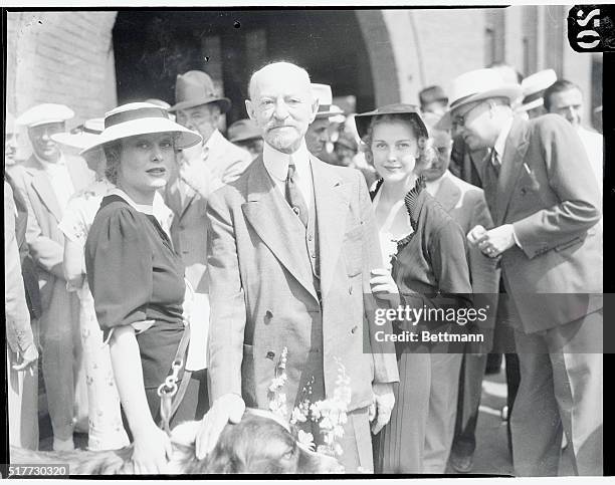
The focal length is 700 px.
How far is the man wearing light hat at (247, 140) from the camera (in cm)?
374.0
